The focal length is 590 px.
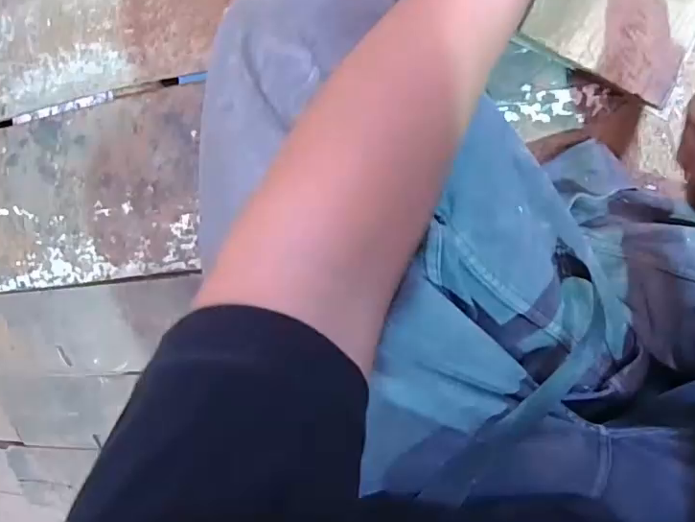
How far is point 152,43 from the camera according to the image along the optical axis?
1.653 feet

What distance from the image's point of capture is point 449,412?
1.088ft

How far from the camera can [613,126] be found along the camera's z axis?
475 millimetres

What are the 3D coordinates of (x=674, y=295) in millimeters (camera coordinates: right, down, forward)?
(253, 32, 410)

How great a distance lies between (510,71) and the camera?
18.70 inches

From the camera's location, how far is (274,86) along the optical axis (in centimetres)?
27.4

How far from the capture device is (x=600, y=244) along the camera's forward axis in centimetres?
43.0

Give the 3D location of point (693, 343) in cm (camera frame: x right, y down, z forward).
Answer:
(27.1, 7.4, 41.0)

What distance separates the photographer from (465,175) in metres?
0.333

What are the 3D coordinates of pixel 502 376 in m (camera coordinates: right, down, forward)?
(0.088, 0.069, 0.335)

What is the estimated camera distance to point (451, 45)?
0.742 feet

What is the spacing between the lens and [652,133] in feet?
1.535
